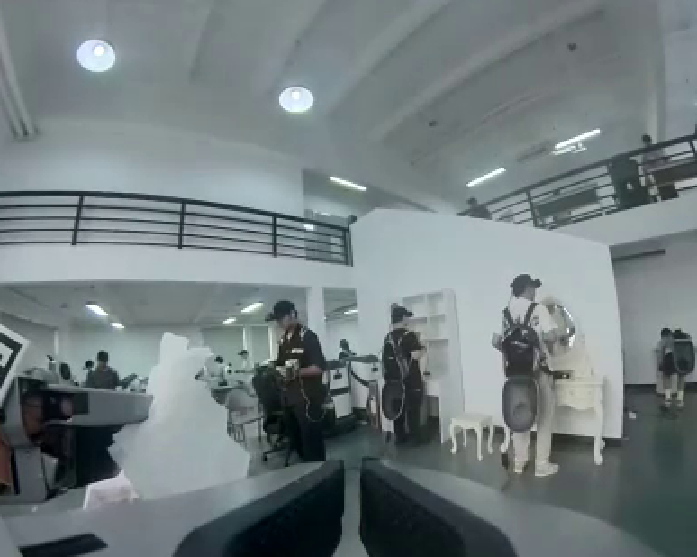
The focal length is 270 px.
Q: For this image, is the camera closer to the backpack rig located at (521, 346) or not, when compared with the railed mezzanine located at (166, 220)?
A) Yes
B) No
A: A)
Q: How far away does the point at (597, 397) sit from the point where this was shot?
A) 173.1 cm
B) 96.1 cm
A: A)
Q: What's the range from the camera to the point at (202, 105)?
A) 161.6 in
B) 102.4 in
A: A)
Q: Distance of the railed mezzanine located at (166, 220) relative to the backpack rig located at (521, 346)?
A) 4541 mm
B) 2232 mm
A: A)
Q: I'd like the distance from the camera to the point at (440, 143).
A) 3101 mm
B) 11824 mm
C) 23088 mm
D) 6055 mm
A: D)
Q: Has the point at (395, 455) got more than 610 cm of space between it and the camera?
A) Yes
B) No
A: B)
